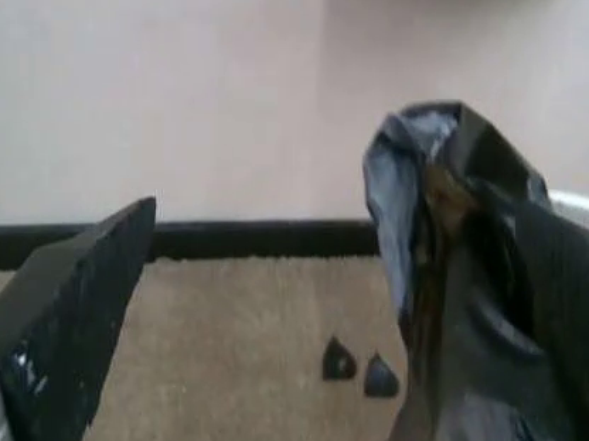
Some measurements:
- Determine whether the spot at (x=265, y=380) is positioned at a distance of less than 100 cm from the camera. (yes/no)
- Yes
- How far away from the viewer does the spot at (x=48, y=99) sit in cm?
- Close to 47.8 cm.
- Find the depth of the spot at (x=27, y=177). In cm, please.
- It's roughly 52.4 cm from the lens.
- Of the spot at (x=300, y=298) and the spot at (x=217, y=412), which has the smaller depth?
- The spot at (x=217, y=412) is in front.
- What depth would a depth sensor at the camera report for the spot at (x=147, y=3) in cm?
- Maybe 44.3 cm.
